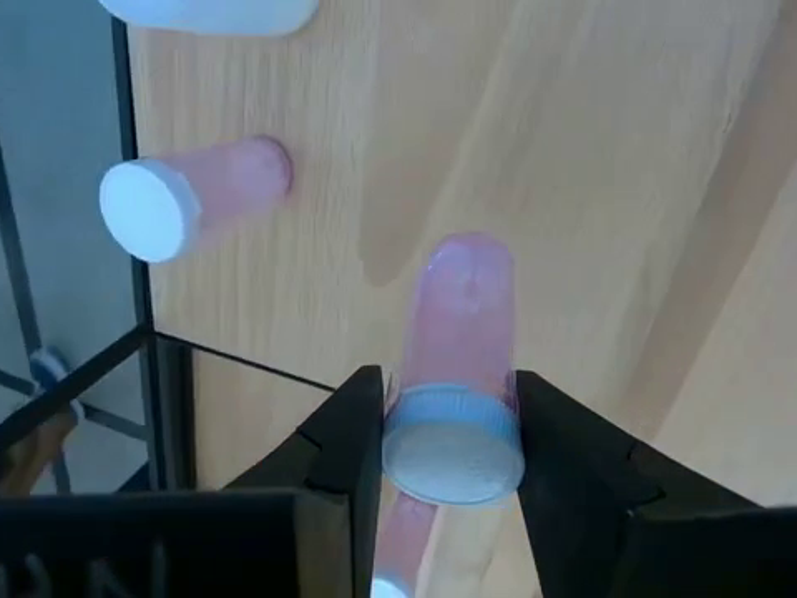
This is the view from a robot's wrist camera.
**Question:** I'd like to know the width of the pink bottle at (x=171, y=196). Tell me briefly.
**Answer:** The physical width of the pink bottle at (x=171, y=196) comes out to 24 millimetres.

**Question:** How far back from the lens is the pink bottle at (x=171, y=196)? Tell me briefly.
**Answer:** Looking through the camera, the pink bottle at (x=171, y=196) is about 137 millimetres away.

